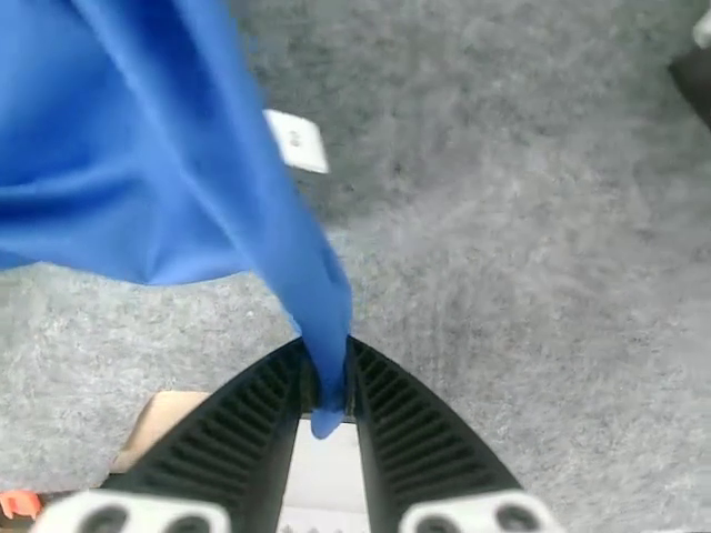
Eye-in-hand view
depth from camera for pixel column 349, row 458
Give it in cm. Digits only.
24.9

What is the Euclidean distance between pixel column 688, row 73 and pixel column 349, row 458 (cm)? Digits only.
21.1

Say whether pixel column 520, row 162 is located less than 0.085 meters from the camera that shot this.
No.

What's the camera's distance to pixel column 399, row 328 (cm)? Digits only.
22.3

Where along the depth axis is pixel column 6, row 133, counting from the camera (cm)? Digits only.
17.1

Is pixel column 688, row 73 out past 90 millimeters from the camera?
Yes.

